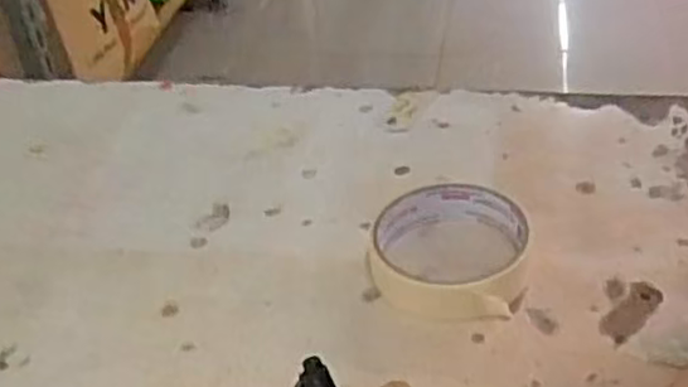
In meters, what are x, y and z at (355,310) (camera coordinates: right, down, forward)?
(0.006, 0.060, 0.431)

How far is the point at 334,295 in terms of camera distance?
0.44m

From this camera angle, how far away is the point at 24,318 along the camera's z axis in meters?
0.46

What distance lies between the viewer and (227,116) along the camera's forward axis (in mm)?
592

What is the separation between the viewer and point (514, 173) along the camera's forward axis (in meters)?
0.50

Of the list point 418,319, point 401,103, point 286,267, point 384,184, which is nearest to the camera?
point 418,319

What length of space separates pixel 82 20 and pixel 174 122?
1.25 meters

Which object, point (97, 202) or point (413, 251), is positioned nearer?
point (413, 251)

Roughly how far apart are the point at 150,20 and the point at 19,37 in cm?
35.1

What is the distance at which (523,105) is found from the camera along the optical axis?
0.56m

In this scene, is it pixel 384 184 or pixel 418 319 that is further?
pixel 384 184

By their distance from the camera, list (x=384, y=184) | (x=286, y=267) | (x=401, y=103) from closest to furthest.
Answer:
(x=286, y=267) → (x=384, y=184) → (x=401, y=103)

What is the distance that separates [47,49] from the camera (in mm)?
1640

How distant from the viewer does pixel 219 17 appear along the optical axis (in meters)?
2.56

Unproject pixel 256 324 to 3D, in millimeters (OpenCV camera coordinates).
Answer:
(-44, 67, 431)

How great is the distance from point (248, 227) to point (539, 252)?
16.7 cm

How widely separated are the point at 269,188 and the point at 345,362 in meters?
0.15

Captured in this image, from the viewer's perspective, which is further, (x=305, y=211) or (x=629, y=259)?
(x=305, y=211)

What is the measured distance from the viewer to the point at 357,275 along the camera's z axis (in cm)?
44.9

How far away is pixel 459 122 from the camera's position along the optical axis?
21.97 inches

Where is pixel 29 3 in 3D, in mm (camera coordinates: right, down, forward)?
(-546, -331, 1589)

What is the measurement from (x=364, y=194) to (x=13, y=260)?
0.658 feet

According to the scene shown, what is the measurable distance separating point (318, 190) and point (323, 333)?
4.56 inches
